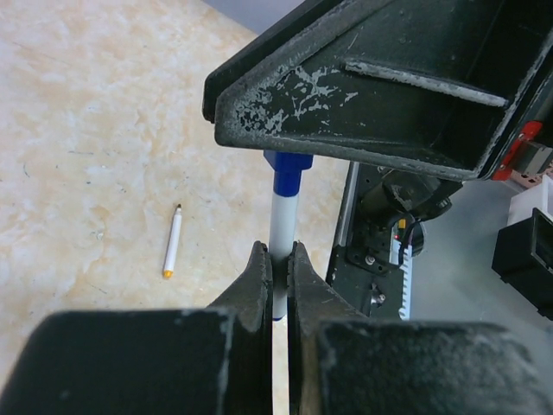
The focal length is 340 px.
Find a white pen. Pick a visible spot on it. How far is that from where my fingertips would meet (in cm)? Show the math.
Where the fingertips would meet: pixel (283, 251), depth ≈ 14.9 cm
White pen: pixel (175, 229), depth ≈ 38.0 cm
Ahead = object depth − fingertip depth = 38.0 − 14.9 = 23.1 cm
Right of the fingertips ≈ -11.9 cm
Down from the fingertips ≈ 0.5 cm
Straight-line distance = √(ahead² + right² + down²) = √(23.1² + (-11.9)² + 0.5²) = 26.0 cm
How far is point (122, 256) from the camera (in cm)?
34.9
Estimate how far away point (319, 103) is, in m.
0.09
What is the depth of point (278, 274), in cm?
10.7
